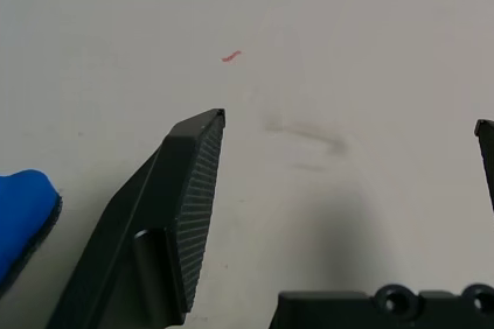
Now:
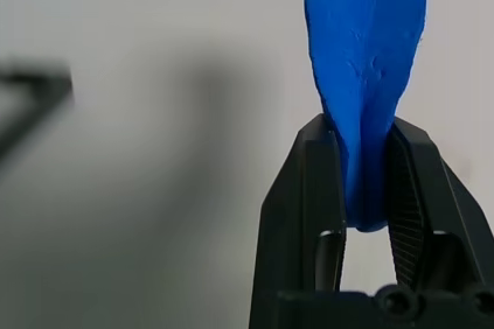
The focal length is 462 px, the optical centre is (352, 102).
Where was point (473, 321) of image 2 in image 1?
on the gripper
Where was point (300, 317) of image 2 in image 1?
on the gripper
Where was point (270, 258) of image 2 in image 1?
on the gripper
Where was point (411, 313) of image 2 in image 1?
on the gripper
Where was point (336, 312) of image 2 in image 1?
on the gripper
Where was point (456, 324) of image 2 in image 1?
on the gripper
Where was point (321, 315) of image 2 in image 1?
on the gripper
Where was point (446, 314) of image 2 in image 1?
on the gripper
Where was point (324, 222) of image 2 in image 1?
on the gripper
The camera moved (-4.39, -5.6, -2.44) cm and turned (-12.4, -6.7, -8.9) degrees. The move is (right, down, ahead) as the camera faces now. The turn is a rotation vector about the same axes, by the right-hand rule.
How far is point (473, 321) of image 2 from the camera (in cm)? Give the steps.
In image 1: it moves with the camera, so can't triangulate
Depth by eye ≈ 6.5 cm
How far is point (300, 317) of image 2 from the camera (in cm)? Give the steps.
In image 1: it moves with the camera, so can't triangulate
Depth by eye ≈ 6.3 cm
